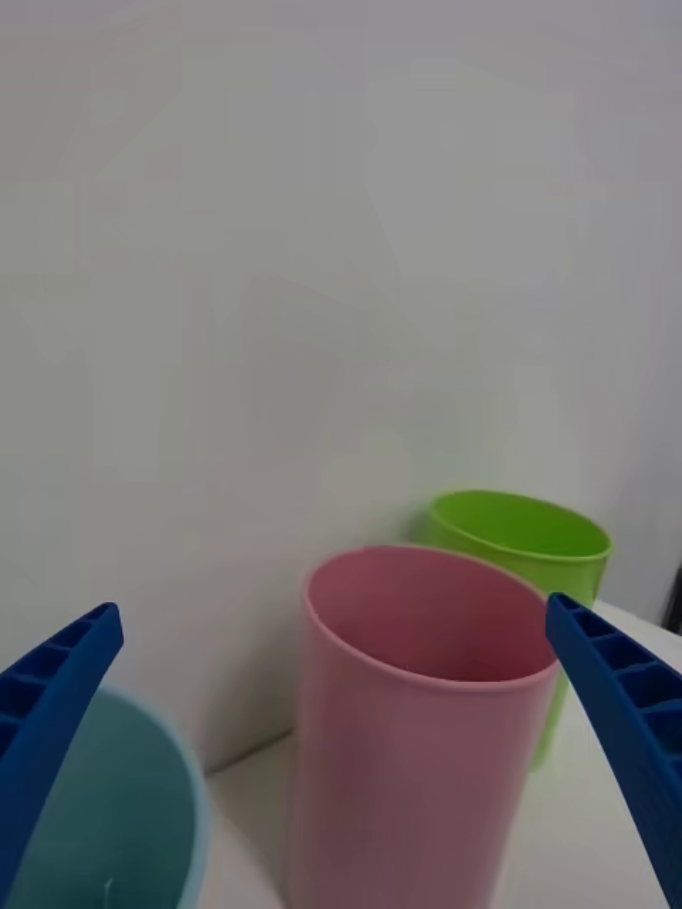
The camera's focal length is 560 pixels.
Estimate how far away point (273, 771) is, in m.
0.475
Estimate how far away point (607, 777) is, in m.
0.509
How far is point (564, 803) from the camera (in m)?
0.479
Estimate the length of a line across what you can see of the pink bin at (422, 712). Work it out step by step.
Real span ≈ 13.6 cm
Edge pixels: (299, 723), (536, 739)
Span in the image = sqrt((536 - 299)^2 + (739 - 723)^2) = 238 px
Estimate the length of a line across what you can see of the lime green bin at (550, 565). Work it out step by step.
Real span ≈ 16.1 cm
Edge pixels: (432, 502), (603, 570)
Span in the image = sqrt((603 - 432)^2 + (570 - 502)^2) = 184 px
